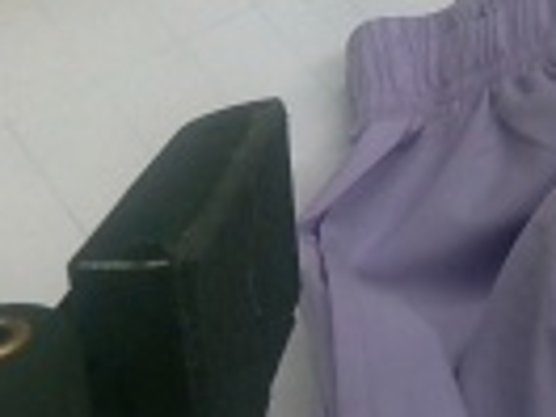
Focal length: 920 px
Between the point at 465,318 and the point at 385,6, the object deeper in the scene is the point at 385,6.
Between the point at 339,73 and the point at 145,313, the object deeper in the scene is the point at 339,73.
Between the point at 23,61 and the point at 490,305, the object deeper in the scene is the point at 23,61.
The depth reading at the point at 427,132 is 27 cm.
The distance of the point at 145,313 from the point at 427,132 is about 20 cm.
